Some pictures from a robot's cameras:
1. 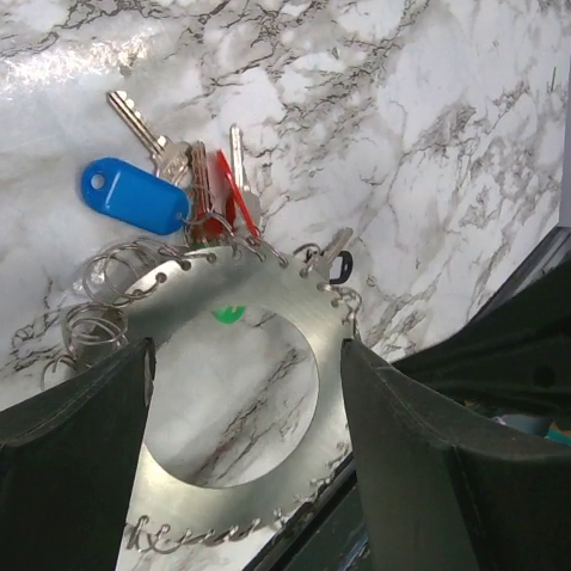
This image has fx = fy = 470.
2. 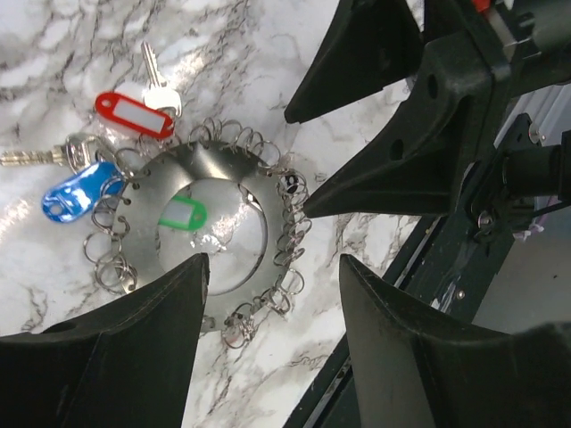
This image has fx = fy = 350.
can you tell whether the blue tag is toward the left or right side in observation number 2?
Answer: Left
